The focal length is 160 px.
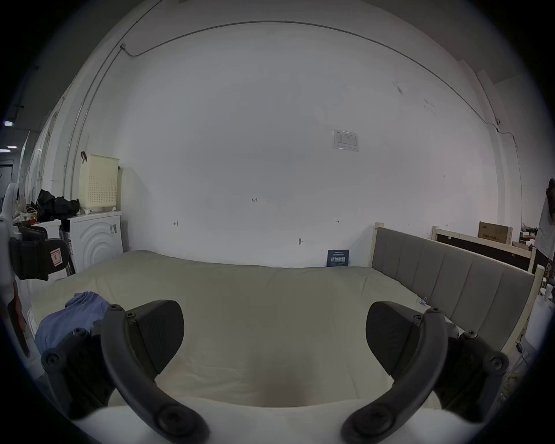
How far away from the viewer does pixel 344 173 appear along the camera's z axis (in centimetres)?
113.9

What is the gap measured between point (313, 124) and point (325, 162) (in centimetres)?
32.0

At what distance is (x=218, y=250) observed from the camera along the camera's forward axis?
1.176 metres

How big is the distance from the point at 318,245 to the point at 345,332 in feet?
2.497

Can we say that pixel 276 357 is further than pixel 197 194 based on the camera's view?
No

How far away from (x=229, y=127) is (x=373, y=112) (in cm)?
123.6

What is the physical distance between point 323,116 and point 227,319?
1424mm

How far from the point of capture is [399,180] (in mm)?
1151

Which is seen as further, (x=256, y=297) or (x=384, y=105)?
(x=384, y=105)

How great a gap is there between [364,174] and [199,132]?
1.339m

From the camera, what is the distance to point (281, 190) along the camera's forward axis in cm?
114.3

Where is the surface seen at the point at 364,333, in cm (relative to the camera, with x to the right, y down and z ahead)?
(30.7, 39.5, 44.5)

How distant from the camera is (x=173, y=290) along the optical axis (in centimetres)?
66.0

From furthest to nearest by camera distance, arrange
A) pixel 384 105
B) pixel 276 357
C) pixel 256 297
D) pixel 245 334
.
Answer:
pixel 384 105 > pixel 256 297 > pixel 245 334 > pixel 276 357

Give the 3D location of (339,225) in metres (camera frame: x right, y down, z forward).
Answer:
(0.463, 0.021, 1.180)

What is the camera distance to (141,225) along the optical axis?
1145mm

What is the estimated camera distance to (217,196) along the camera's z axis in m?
1.136

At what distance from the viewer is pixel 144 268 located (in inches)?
31.96

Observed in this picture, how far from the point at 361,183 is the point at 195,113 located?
4.772 ft

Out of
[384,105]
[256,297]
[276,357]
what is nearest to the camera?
[276,357]

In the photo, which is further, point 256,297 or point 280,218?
point 280,218

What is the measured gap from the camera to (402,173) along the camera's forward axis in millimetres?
1143

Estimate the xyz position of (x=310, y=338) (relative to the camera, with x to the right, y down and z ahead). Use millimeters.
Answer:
(109, 389, 457)
